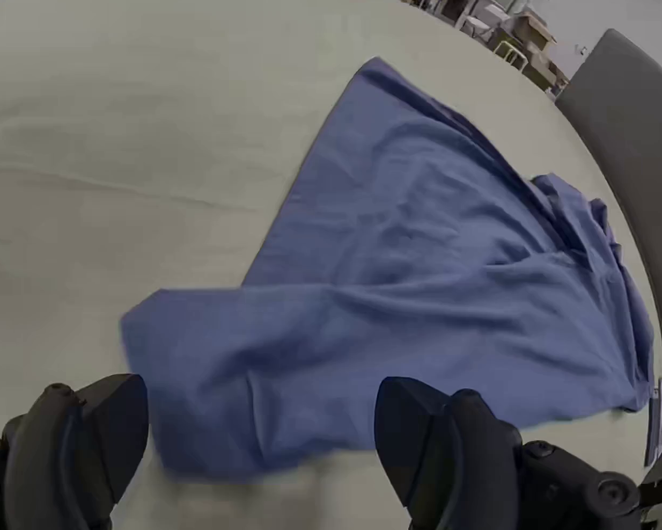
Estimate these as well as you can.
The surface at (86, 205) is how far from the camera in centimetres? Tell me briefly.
Roughly 14.4cm.
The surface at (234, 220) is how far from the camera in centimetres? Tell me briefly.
Roughly 18.1cm.
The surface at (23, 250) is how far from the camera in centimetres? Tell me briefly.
Roughly 11.5cm.
